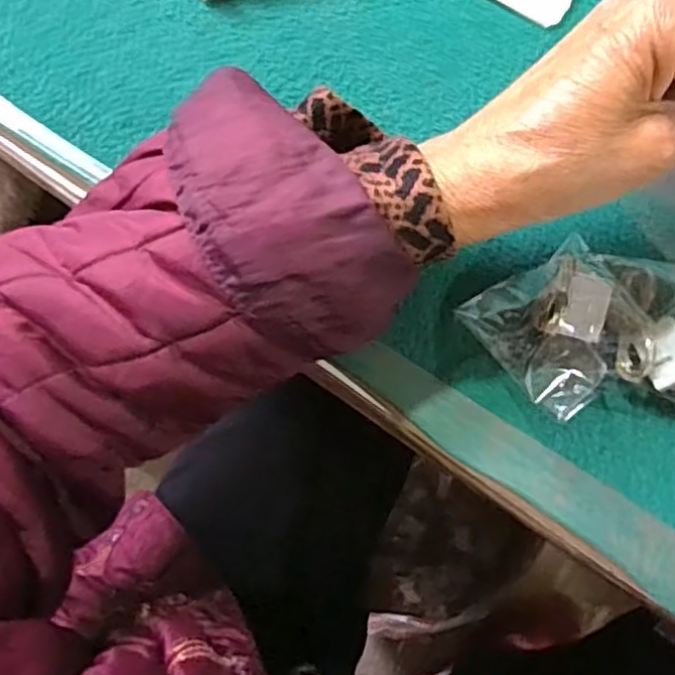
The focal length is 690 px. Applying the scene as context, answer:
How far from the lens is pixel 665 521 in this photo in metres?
0.278

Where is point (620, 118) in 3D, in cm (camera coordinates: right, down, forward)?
(9.1, -7.1, 21.3)

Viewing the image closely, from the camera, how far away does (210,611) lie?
0.319 meters

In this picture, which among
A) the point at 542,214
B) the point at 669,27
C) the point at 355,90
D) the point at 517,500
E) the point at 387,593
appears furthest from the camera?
the point at 387,593

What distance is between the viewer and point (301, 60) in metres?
0.331

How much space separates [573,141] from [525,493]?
0.143 m

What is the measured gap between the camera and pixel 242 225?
23.1 cm

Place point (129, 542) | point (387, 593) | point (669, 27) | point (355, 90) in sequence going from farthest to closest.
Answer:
1. point (387, 593)
2. point (129, 542)
3. point (355, 90)
4. point (669, 27)

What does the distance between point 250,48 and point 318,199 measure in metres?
0.145

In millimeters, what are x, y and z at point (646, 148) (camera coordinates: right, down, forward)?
(101, -62, 216)

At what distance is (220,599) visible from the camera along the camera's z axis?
33.2 cm

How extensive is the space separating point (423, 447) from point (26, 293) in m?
0.166

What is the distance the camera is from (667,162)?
22.0 centimetres

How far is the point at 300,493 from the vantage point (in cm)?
41.7

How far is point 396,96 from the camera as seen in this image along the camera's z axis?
0.326m

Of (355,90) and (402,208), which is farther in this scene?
(355,90)

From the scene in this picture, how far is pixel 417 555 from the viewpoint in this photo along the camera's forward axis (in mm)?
770

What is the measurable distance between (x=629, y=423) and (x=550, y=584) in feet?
1.638

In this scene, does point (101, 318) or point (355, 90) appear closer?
point (101, 318)

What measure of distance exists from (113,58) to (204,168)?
0.463ft

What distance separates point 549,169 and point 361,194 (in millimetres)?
63

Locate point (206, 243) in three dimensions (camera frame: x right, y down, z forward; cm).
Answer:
(-4.5, -3.3, 23.6)

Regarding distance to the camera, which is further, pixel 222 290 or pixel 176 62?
pixel 176 62
